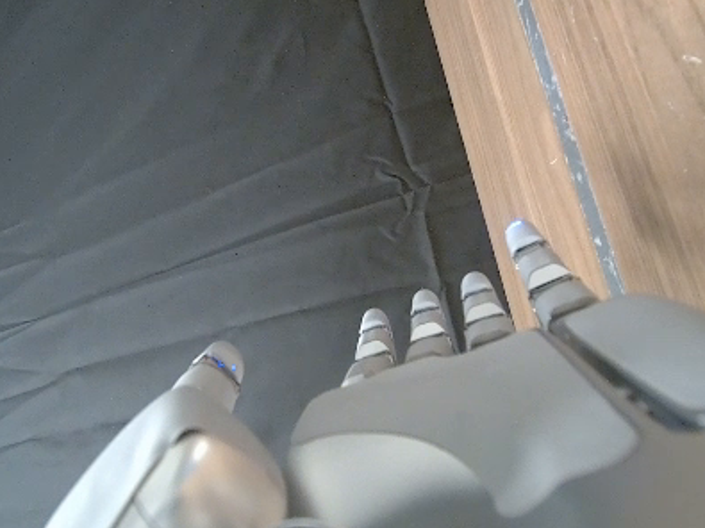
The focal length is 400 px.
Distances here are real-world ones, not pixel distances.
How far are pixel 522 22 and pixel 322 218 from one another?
0.931 ft

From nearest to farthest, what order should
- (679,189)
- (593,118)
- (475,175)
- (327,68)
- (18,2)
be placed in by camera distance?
(679,189)
(593,118)
(475,175)
(327,68)
(18,2)

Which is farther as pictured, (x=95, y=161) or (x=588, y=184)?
(x=95, y=161)

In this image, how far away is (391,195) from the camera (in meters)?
0.479

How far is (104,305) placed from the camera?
0.528 metres

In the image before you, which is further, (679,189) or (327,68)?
(327,68)

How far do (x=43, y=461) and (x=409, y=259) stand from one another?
20.46 inches

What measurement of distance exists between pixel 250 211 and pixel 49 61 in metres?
0.483

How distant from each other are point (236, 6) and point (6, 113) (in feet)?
1.431

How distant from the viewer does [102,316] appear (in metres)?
0.524

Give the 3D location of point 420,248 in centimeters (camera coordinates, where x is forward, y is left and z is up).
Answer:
(46.0, -7.8, 1.6)

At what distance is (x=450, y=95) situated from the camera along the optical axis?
0.483m

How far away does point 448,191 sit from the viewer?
0.469 meters

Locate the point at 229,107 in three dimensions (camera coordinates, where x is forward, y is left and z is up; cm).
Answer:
(55.6, 17.5, 20.3)

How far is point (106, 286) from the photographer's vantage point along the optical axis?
1.753ft

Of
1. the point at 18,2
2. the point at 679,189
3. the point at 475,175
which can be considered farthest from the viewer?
the point at 18,2

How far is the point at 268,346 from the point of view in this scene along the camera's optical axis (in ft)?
1.533

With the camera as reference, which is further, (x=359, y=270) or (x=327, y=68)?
(x=327, y=68)

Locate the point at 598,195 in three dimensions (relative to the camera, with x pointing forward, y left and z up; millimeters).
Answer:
(226, -138, 35)

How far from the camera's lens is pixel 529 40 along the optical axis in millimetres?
263

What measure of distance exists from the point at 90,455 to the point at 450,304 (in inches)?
18.63

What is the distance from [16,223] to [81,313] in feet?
0.654

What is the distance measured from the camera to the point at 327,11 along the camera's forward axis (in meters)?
0.553
